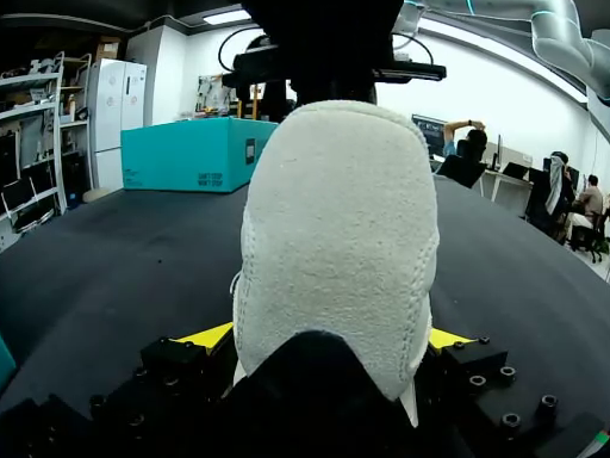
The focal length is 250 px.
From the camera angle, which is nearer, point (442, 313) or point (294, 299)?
point (294, 299)

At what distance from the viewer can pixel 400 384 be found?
63mm

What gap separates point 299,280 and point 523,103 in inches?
165.71

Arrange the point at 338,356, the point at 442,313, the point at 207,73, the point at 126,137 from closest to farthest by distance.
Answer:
the point at 338,356 < the point at 442,313 < the point at 126,137 < the point at 207,73

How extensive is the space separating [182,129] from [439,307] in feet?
1.587

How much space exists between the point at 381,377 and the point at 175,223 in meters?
0.318

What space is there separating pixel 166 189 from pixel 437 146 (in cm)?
313.5

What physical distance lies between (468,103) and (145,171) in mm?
3530

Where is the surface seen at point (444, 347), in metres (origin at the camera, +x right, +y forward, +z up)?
(0.049, 0.073, -0.043)

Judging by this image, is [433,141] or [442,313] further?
[433,141]

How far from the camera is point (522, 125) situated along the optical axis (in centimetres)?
237.1

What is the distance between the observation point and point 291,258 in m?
0.070

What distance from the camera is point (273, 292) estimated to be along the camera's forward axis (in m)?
0.070

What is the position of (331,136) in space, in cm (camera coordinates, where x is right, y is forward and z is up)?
(0.8, 7.1, 2.7)

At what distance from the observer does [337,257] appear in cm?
6.7

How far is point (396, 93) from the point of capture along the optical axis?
2642mm

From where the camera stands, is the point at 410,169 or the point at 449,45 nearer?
the point at 410,169

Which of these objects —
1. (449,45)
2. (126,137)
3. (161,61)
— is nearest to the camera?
(126,137)

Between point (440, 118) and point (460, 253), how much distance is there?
317.1 centimetres

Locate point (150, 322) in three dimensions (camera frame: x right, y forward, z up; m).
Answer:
(-0.108, 0.141, -0.063)

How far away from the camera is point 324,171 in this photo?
0.070m

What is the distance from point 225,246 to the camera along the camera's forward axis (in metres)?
0.257

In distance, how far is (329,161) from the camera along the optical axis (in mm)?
70
